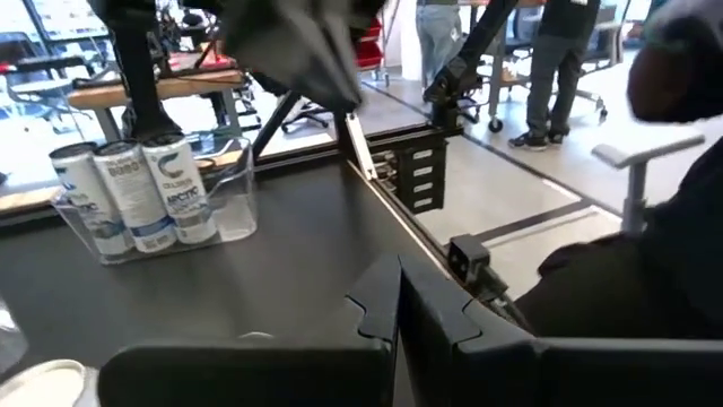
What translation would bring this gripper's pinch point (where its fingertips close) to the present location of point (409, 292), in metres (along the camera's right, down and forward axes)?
(0.000, 0.001, -0.025)

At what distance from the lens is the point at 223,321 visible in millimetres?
423

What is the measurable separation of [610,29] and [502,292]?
3.972 m

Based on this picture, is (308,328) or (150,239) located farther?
(150,239)

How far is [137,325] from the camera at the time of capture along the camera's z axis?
16.80 inches

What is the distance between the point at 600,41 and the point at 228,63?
10.989 ft

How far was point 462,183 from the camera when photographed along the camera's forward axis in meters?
2.555

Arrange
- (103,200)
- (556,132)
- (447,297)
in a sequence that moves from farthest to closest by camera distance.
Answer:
(556,132)
(103,200)
(447,297)

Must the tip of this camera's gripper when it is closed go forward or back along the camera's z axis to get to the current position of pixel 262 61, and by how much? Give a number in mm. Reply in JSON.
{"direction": "forward", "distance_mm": 84}

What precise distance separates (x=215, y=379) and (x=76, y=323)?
0.533 m

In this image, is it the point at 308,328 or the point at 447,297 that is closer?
the point at 447,297

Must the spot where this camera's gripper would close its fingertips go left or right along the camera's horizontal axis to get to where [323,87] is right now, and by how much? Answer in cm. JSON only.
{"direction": "left", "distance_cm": 3.2}

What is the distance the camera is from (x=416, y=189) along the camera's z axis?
0.861 m

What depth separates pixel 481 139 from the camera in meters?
3.240

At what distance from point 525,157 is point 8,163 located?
447.4 centimetres

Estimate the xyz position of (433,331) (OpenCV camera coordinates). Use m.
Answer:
(0.013, 0.023, 0.069)

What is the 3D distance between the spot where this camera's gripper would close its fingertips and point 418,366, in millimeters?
33

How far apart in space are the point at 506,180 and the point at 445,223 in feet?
2.412

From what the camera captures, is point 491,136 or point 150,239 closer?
point 150,239

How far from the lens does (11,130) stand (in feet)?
12.540

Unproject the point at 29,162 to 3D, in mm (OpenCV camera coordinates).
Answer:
(-3015, -402, 3251)

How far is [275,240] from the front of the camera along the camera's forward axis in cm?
55.3

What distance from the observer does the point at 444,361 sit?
0.062 m

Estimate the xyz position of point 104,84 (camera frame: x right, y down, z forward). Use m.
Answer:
(-1.329, -0.625, 1.843)

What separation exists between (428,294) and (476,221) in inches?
84.87

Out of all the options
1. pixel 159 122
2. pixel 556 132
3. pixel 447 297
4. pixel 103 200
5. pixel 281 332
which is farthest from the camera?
pixel 556 132

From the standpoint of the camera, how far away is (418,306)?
0.256ft
